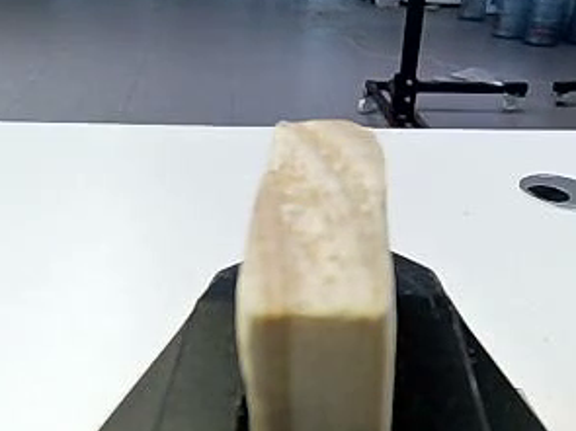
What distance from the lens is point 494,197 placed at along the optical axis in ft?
1.333

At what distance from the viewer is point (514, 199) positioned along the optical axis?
404 millimetres

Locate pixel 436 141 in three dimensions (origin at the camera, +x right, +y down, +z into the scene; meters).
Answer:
(0.127, -0.063, 0.497)

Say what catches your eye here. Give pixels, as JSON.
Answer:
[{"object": "crossbar", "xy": [313, 293]}]

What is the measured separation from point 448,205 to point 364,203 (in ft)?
1.125

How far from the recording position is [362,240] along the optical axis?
60mm

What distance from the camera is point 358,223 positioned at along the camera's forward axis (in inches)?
2.46

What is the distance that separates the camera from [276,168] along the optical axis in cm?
7.1

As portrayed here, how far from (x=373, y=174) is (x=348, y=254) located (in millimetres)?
14

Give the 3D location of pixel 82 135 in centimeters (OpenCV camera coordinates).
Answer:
(-15.9, -6.2, 47.9)

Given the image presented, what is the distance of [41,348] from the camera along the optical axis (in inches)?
10.58

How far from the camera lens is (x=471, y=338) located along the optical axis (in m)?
0.070

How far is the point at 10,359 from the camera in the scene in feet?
0.861
